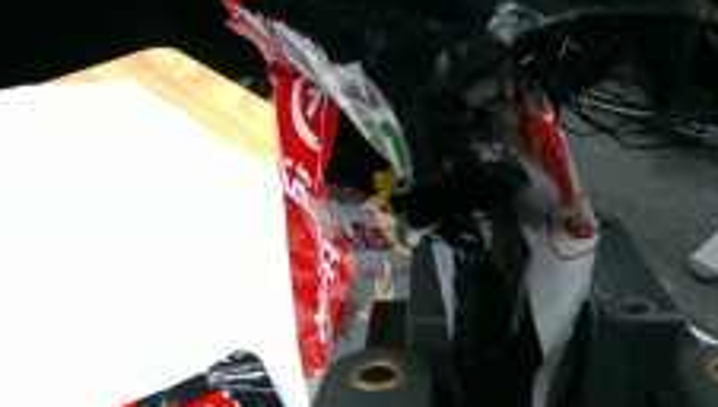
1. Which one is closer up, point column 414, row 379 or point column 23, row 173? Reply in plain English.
When point column 414, row 379 and point column 23, row 173 are compared by distance to the camera, the closer is point column 414, row 379.
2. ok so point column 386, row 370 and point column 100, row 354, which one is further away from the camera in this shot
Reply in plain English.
Comparing point column 386, row 370 with point column 100, row 354, the object at greater depth is point column 100, row 354.
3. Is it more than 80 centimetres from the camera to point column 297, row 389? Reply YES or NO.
NO
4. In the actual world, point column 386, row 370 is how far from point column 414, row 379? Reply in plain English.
The 3D distance between point column 386, row 370 and point column 414, row 379 comes to 0.4 centimetres.
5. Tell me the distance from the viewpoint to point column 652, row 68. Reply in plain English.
The distance between the lens and point column 652, row 68 is 171.0 centimetres.
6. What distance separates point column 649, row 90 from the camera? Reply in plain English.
In this image, the depth of point column 649, row 90 is roughly 174.0 centimetres.
